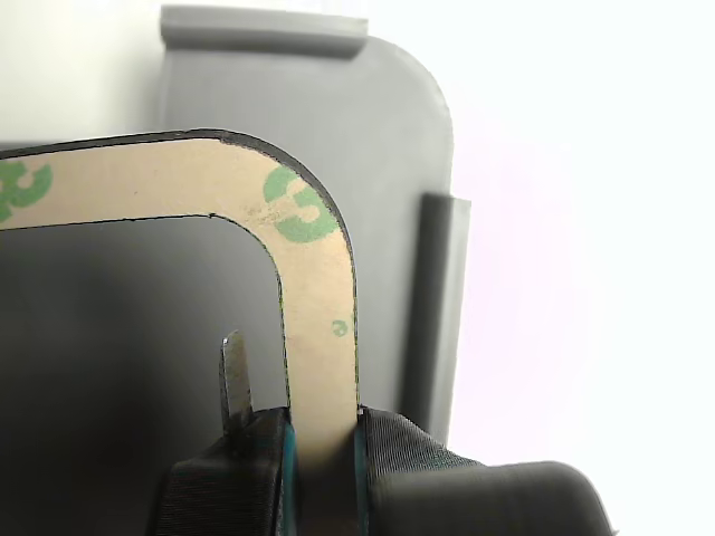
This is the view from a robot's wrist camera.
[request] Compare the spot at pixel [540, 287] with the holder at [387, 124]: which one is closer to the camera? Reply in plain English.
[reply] The closer one is the holder at [387, 124].
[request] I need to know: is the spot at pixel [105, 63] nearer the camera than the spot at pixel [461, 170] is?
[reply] yes
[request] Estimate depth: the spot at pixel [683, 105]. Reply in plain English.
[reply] About 290mm.
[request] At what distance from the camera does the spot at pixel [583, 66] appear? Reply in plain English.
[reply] It's about 280mm away.
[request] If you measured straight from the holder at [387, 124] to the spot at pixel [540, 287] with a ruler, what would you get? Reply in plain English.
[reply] Around 105mm.
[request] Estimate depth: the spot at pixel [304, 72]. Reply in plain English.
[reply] Estimated at 210mm.
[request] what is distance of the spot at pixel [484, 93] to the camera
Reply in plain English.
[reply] 275mm.
